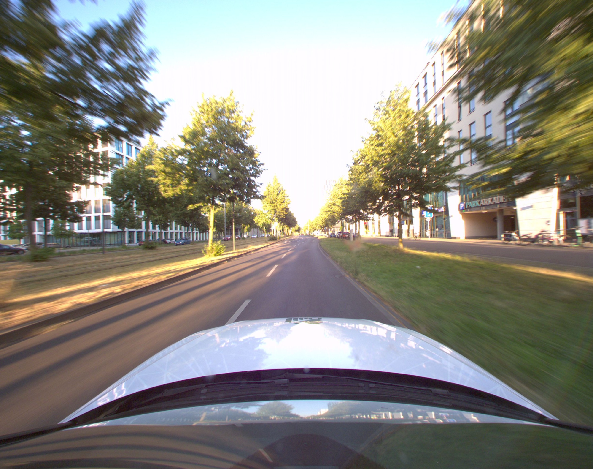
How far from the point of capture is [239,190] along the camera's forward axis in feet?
45.7

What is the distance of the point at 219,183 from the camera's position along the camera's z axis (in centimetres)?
1243

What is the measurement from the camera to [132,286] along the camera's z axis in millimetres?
5941

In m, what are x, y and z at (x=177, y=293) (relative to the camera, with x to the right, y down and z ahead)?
(-3.28, 1.58, 5.92)

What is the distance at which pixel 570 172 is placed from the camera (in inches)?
163

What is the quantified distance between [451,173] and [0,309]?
613 inches

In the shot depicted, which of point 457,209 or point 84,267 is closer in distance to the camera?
point 84,267

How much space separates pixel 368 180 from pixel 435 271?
744 cm

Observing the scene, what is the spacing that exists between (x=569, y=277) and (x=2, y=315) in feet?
38.8

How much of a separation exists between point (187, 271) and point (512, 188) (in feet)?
33.0

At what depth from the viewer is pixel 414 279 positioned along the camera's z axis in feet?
21.6

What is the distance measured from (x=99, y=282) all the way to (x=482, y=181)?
38.6 ft

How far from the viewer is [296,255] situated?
15.9 meters

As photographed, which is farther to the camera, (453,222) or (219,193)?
(453,222)

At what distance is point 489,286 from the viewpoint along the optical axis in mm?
5232

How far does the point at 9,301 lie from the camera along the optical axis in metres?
4.18

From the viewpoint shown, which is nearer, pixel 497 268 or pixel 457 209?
pixel 497 268

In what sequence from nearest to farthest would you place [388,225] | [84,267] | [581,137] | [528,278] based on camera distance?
[581,137] → [528,278] → [84,267] → [388,225]

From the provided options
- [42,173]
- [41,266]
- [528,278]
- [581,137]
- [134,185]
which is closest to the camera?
[581,137]

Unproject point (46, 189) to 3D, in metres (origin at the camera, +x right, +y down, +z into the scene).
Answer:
(-18.84, -3.20, 16.43)

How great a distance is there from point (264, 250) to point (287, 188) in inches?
1028

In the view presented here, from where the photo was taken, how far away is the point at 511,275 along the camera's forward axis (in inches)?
236

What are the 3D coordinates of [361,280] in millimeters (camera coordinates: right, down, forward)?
(1866, 1414, 6767)
